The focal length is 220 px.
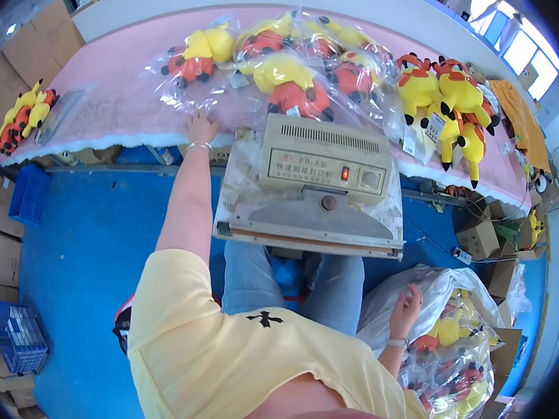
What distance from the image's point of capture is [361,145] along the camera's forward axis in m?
0.459

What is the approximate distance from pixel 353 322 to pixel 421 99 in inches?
29.09

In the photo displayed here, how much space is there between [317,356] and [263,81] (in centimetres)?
62.7

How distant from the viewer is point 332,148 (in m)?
0.450

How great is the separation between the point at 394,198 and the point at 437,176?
0.962 ft

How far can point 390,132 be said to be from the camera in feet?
1.863

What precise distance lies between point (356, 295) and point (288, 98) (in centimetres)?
60.6

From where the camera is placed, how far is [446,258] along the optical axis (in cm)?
113.4

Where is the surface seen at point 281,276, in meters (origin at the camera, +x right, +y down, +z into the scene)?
(0.014, 0.356, 1.099)

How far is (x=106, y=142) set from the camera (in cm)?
58.6

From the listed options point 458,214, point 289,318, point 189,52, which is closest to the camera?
point 289,318

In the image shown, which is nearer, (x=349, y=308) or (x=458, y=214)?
(x=349, y=308)

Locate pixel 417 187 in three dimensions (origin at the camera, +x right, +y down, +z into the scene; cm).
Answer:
(102.3, -15.4, 134.0)

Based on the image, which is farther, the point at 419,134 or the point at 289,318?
the point at 419,134

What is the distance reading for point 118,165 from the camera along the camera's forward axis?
46.68 inches

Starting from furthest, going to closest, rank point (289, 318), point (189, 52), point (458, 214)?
point (458, 214) > point (189, 52) > point (289, 318)

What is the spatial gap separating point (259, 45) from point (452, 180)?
86.1 centimetres

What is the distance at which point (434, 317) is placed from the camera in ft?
1.986

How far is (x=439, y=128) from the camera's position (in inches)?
18.17

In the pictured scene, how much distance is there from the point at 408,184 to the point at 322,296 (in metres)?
1.086

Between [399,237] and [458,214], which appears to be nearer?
[399,237]

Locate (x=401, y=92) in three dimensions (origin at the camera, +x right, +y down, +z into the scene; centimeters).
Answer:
(42.0, -38.8, 55.8)

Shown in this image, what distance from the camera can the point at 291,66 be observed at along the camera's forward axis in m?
0.477
